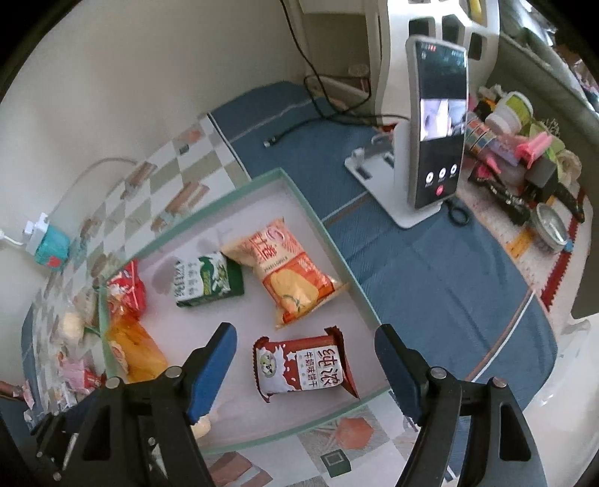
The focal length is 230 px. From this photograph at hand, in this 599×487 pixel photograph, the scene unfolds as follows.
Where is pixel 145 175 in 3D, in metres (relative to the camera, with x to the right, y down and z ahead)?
(-0.302, -0.170, 0.341)

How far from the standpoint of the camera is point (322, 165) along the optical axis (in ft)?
0.857

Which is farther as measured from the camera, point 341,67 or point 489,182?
point 341,67

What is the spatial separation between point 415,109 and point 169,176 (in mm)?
363

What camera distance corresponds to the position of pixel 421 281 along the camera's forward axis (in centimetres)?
19.1

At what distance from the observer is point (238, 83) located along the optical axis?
1.209ft

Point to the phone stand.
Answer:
(397, 194)

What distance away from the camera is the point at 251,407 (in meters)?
0.171

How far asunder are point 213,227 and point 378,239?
7.19 inches

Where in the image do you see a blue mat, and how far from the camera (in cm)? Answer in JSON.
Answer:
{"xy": [431, 262], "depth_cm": 19.6}

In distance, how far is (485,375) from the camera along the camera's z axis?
14.4 centimetres

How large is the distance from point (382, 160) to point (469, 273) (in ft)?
0.534

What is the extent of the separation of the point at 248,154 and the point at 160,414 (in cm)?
31.8

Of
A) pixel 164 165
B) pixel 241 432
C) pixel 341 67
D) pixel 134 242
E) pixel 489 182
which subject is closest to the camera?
pixel 241 432

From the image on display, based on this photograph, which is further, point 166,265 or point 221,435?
point 166,265

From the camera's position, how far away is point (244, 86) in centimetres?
38.1

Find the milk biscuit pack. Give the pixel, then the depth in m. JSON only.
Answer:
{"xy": [303, 369], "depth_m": 0.155}

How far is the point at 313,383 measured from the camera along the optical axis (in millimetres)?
151

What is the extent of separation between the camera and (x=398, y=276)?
19.7 cm

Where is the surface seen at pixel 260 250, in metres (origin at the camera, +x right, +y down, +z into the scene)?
(-0.035, -0.011, 0.183)
